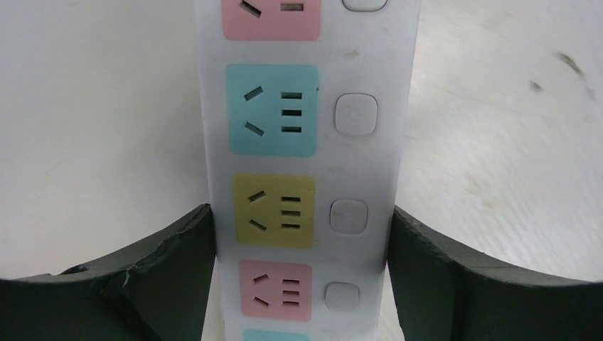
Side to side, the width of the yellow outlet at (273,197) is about 34 mm.
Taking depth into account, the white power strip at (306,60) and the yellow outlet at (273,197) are 56 mm apart.
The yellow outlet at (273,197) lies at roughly 131 mm from the camera.
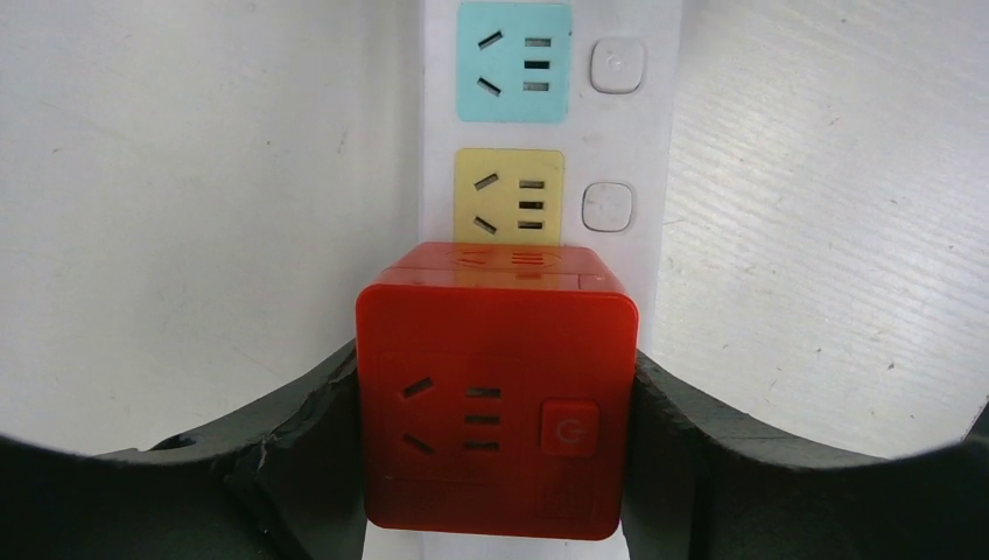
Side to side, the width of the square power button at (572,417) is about 12 mm.
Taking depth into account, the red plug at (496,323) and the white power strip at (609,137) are 78 mm apart.
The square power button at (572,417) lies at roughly 103 mm from the camera.
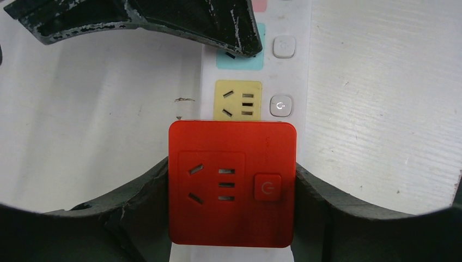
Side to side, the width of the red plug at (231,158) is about 58 mm.
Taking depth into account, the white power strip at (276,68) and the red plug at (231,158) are 87 mm apart.
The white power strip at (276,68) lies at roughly 167 mm from the camera.
